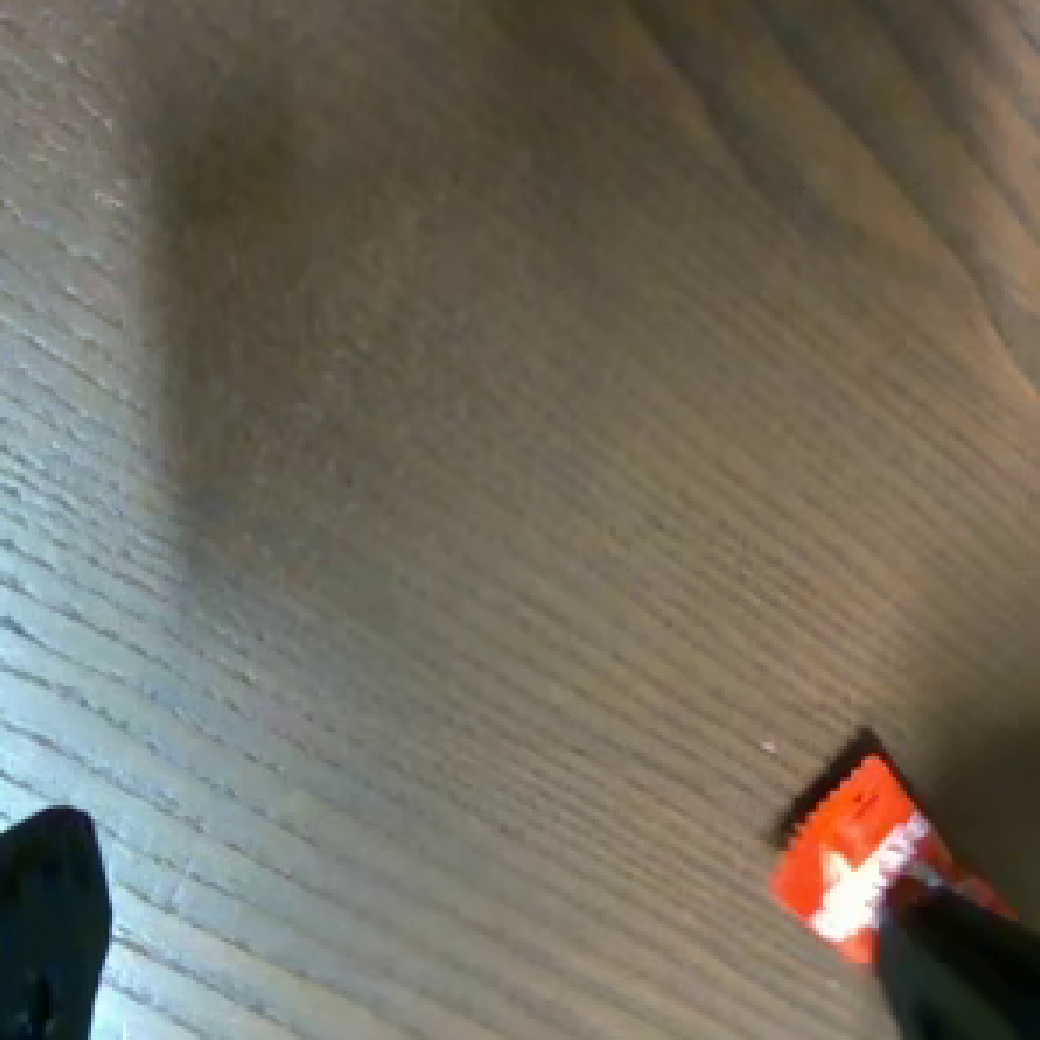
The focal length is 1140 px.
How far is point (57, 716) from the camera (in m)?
0.178
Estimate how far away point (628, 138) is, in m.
0.192
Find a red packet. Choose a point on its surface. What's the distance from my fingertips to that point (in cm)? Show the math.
Where the fingertips would meet: pixel (567, 877), depth ≈ 9.5 cm
Red packet: pixel (863, 852), depth ≈ 23.1 cm
Forward = object depth - fingertip depth = 23.1 - 9.5 = 13.6 cm
Right of the fingertips ≈ 5.9 cm
Down from the fingertips ≈ 4.3 cm
Straight-line distance = √(forward² + right² + down²) = √(13.6² + 5.9² + 4.3²) = 15.4 cm
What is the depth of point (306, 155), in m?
0.175
